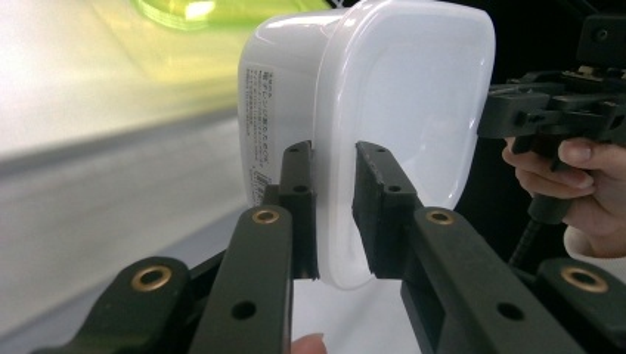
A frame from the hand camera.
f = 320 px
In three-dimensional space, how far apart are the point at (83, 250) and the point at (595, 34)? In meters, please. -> I'd say 0.432 meters.
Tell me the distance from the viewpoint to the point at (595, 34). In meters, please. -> The camera is 0.215 meters from the point at (595, 34).
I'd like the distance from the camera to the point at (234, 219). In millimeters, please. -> That's 387 millimeters.
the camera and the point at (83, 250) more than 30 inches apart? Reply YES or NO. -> NO.
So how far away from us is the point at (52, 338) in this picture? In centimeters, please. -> About 25.1 centimeters.
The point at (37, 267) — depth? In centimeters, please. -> Roughly 26.0 centimeters from the viewpoint.
